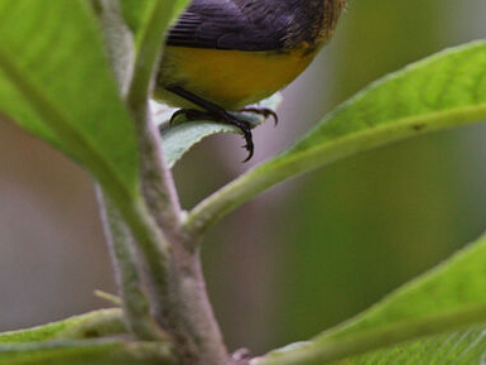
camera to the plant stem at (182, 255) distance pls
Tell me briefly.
Approximately 50.6 centimetres.
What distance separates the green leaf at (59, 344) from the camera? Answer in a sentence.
That's 49.0 centimetres.
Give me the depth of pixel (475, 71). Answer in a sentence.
It's 51.3 centimetres away.
